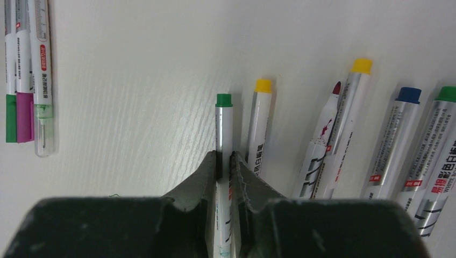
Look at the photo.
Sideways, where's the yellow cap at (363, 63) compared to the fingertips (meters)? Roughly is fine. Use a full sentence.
Taken left-right from the claw, the yellow cap at (363, 63) is located 0.07 m right.
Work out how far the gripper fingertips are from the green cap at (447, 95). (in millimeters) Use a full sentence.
The distance from the fingertips to the green cap at (447, 95) is 122 mm.
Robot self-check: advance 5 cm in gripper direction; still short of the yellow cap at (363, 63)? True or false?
False
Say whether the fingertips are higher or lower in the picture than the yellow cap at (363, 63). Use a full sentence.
In the picture, the fingertips appear lower than the yellow cap at (363, 63).
